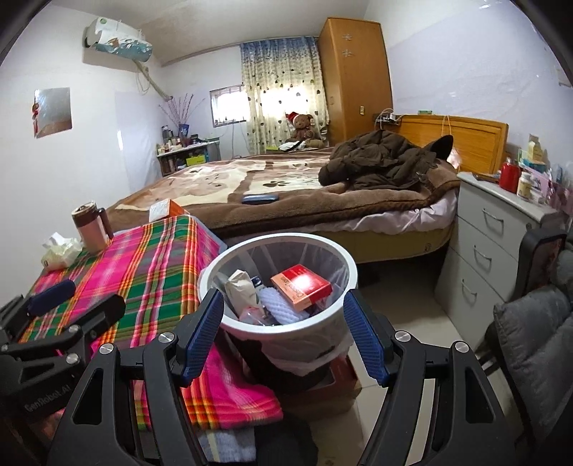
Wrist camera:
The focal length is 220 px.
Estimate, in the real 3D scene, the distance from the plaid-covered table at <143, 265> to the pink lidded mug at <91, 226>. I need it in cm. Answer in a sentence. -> A string stretched from the plaid-covered table at <143, 265> to the pink lidded mug at <91, 226> would measure 25.4 cm.
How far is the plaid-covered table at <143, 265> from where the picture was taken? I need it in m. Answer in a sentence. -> In camera coordinates, the plaid-covered table at <143, 265> has a depth of 0.382 m.
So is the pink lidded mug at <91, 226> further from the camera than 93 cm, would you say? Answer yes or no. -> no
